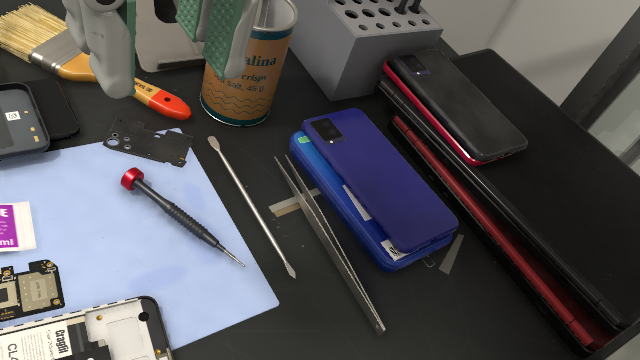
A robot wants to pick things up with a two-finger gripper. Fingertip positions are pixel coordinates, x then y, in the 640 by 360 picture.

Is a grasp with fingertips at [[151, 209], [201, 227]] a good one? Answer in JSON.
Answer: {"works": false, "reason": "too_narrow"}

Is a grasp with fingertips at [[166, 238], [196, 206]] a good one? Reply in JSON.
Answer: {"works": true}

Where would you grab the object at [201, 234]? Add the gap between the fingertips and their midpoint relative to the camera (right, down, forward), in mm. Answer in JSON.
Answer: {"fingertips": [[170, 236], [195, 211]], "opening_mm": 32, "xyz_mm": [-105, 34, 420]}

